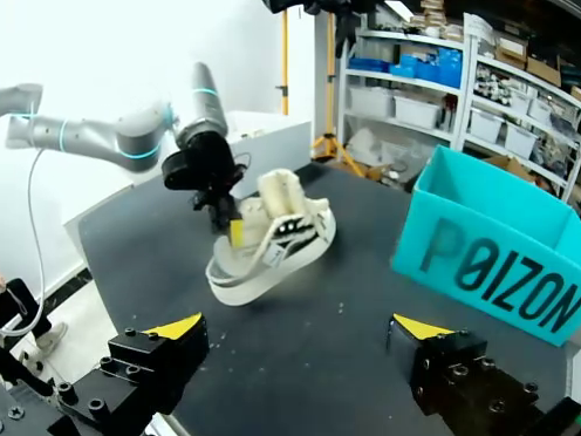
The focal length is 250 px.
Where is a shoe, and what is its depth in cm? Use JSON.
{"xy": [287, 230], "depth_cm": 36.1}
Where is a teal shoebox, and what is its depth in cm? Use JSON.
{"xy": [487, 239], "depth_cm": 26.4}
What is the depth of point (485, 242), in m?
0.27
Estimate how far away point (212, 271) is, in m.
0.33
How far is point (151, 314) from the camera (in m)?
0.32
